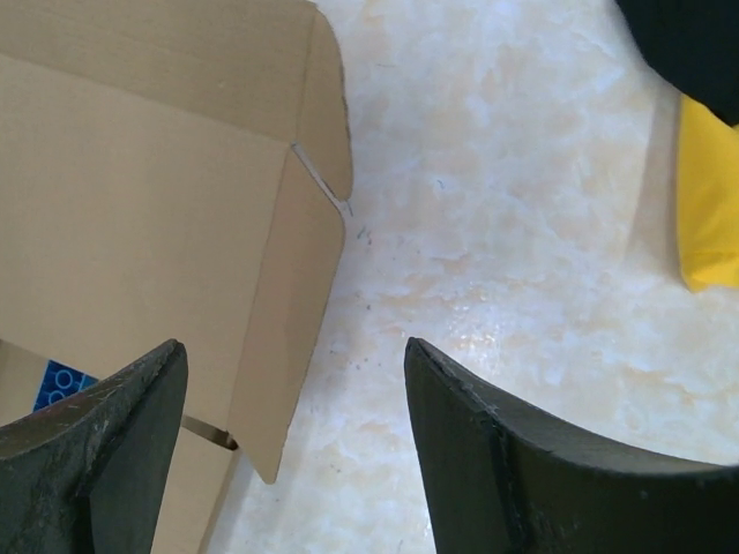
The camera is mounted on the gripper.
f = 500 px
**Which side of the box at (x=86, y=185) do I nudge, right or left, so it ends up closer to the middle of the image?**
Left

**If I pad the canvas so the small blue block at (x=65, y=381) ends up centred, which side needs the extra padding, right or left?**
Left

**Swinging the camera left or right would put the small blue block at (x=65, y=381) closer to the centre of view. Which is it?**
Left

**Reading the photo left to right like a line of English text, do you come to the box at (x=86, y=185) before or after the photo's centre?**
Before

